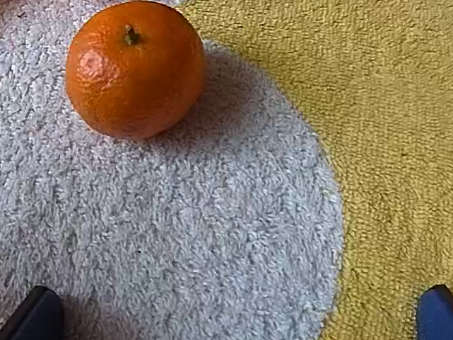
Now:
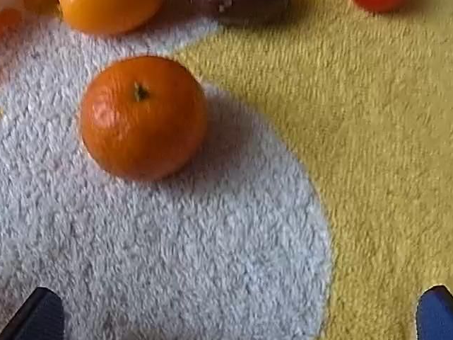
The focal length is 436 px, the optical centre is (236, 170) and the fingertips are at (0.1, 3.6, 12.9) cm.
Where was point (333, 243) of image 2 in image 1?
[345, 208]
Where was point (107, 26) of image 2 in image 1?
out of view
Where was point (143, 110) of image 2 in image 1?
[135, 55]
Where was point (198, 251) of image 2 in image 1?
[194, 216]
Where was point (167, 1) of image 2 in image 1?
out of view
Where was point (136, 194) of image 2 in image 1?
[126, 154]
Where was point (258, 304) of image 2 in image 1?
[262, 276]
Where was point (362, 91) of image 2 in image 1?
[371, 49]
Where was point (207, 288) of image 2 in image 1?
[205, 258]
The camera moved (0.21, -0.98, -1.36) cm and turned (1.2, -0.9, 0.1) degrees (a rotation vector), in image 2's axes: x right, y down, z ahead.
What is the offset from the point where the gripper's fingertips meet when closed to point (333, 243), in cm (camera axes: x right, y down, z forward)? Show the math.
In image 1: (345, 208)
Lens distortion: small
Without the rotation = (345, 208) rotated by (-1.2, 0.9, -0.1) degrees = (353, 217)
Disparity in y = 217 - 243 = -26 px
Pixels from centre = 217 - 170 = 47 px
Depth = (focal length * move down - pixels from centre * move ahead) / disparity = (436 * (-0.98) - 47 * (-1.36)) / (-26) = (-427.28 - (-63.92)) / (-26) = -363.36 / (-26) = 14.0 cm
Right of the camera = (x - centre x) * depth / focal length = (333 - 236) * 14.0 / 436 = 3.1 cm
Down from the camera = (y - centre y) * depth / focal length = (243 - 170) * 14.0 / 436 = 2.3 cm
Offset = (right, down, depth) - fingertips = (3.1, 2.3, 14.0) - (0.1, 3.6, 12.9) = (3.0, -1.3, 1.1) cm
Between the fingers? maybe
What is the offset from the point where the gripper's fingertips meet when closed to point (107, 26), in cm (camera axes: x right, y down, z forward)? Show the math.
In image 1: out of view, so can't triangulate
Estimated depth ≈ 15.9 cm
Right of the camera ≈ -5.0 cm
Down from the camera ≈ -5.6 cm
Offset = (right, down, depth) - fingertips = (-5.0, -5.6, 15.9) - (0.1, 3.6, 12.9) = (-5.1, -9.2, 3.0) cm
Between the fingers? no
